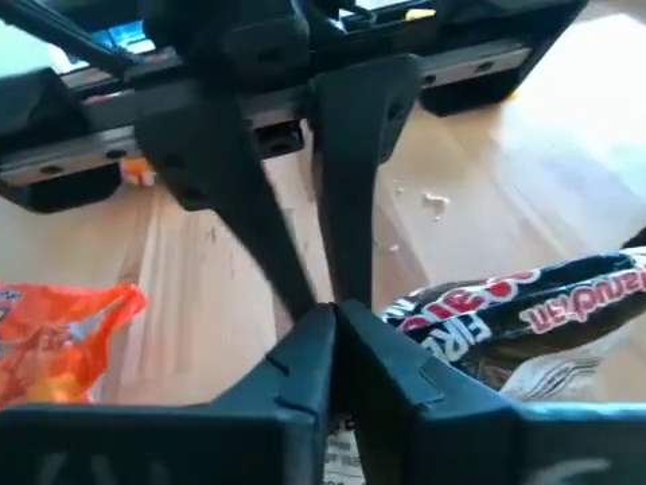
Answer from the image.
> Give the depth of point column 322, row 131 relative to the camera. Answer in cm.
The depth is 11.9 cm.
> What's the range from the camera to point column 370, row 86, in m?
Somewhere near 0.116 m.
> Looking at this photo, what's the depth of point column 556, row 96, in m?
The camera is 0.355 m from point column 556, row 96.
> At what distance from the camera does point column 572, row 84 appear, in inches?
14.3 in.
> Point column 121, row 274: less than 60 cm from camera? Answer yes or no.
Yes
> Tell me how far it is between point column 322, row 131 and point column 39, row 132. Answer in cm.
That's roughly 7.6 cm.
